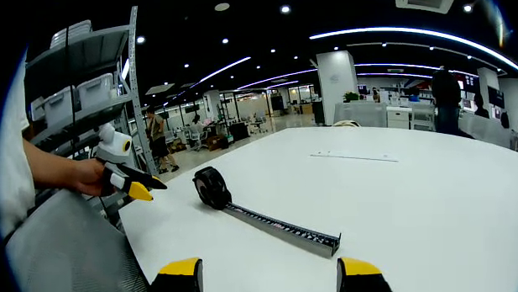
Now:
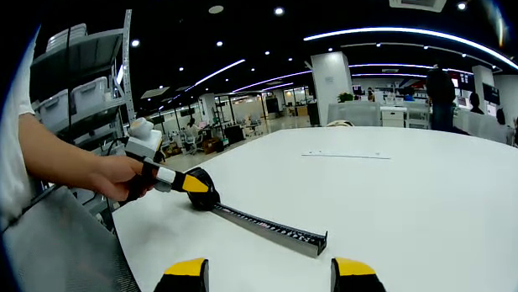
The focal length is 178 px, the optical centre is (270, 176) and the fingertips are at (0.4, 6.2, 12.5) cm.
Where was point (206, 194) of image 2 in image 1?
[217, 194]
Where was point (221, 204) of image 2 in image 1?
[233, 204]
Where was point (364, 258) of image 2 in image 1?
[374, 259]
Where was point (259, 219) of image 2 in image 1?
[273, 219]
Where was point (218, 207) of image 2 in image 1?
[230, 207]
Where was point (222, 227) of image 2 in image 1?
[235, 227]
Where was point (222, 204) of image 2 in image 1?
[234, 204]
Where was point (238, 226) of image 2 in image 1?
[252, 226]
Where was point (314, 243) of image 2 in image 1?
[328, 245]
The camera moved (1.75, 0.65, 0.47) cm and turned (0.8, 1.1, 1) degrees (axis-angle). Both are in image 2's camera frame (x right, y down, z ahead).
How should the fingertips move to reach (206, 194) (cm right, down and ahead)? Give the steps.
Match in image 1: (217, 194)
Lens distortion: small
Corrected for the turn = (217, 194) rotated by (-0.8, -1.1, -1) degrees = (214, 198)
Disparity in x = 214 - 206 = 8 px, too small to triangulate
Depth: about 35.4 cm
Right of the camera: about -13.5 cm
Down from the camera: about 3.8 cm
Offset = (right, down, depth) - fingertips = (-13.5, 3.8, 35.4) - (0.4, 6.2, 12.5) = (-13.9, -2.4, 22.9) cm
Between the fingers? no
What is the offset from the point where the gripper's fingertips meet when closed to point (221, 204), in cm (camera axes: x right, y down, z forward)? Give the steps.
Match in image 1: (233, 204)
Lens distortion: small
Corrected for the turn = (233, 204) rotated by (-0.8, -1.1, -1) degrees = (230, 207)
Disparity in x = 230 - 221 = 9 px, too small to triangulate
Depth: about 35.8 cm
Right of the camera: about -10.3 cm
Down from the camera: about 5.9 cm
Offset = (right, down, depth) - fingertips = (-10.3, 5.9, 35.8) - (0.4, 6.2, 12.5) = (-10.7, -0.3, 23.3) cm
Between the fingers? no
